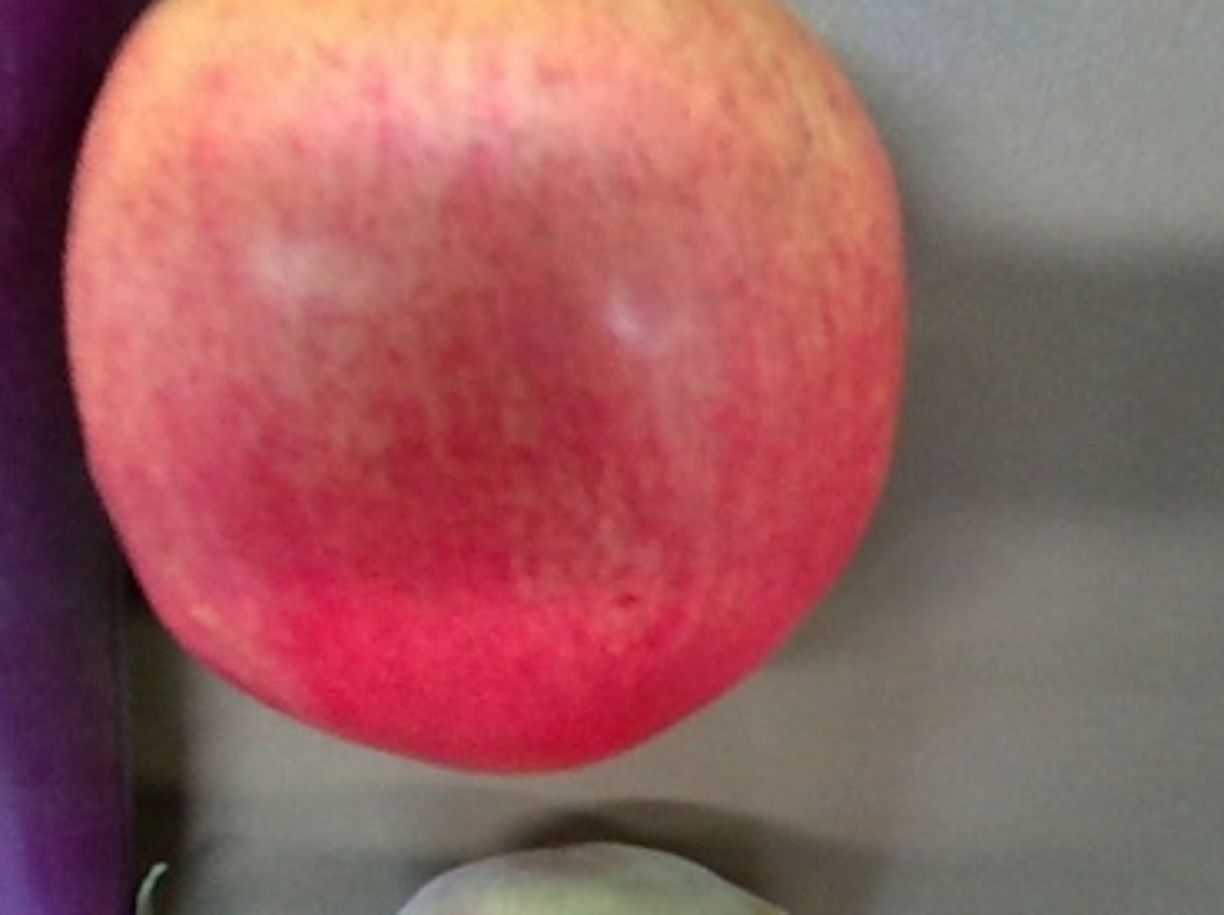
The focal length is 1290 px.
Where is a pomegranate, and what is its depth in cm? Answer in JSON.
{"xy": [492, 290], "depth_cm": 8.7}
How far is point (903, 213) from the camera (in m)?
0.15
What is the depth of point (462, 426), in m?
0.09
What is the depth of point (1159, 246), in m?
0.15
